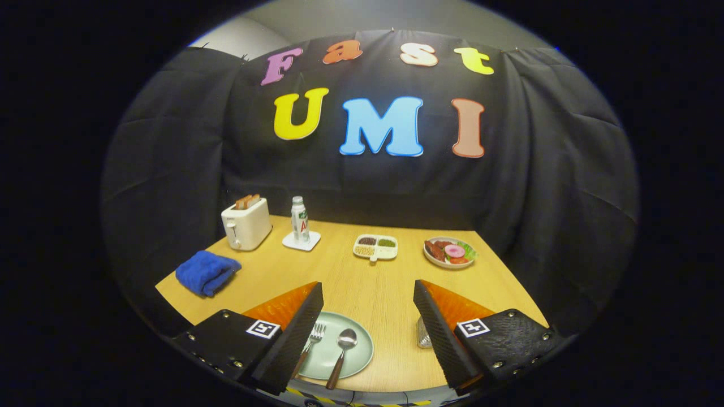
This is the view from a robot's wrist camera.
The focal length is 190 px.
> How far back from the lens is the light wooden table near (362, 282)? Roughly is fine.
That's 19 inches.
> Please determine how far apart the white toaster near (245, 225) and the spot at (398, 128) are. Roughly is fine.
Somewhere around 29 inches.
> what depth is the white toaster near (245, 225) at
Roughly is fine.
About 22 inches from the camera.
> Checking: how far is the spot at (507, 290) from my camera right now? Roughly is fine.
Depth: 15 inches.
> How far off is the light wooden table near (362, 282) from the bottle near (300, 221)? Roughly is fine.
I get 13 inches.
